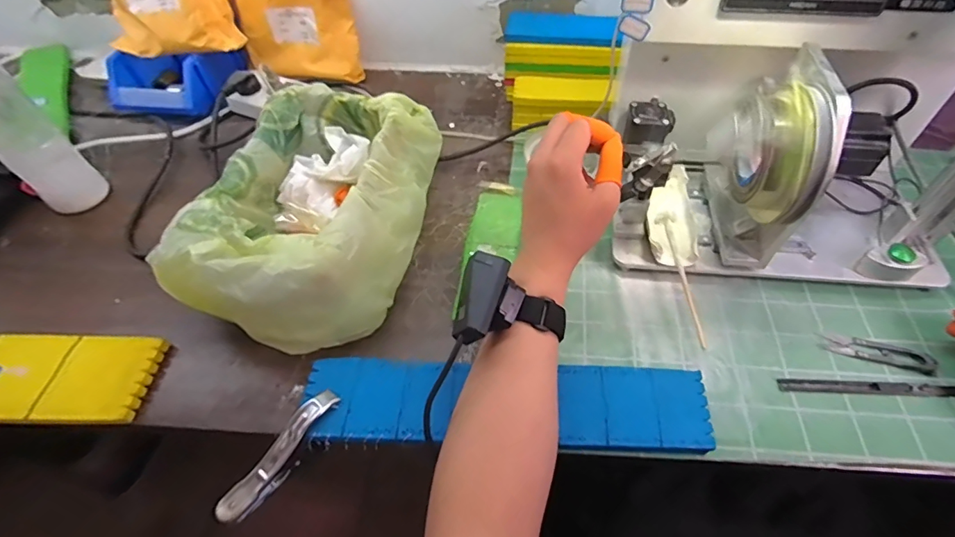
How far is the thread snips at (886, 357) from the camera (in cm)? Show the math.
Edge pixels: (822, 340), (938, 366)
Actual size ≈ 11.4 cm
Size in pixels = sqrt((938 - 822)^2 + (366 - 340)^2) = 119 px
Focal length ≈ 470 px
Depth = focal length * actual size / size in pixels = 470 * 11.4 / 119 = 45.0 cm
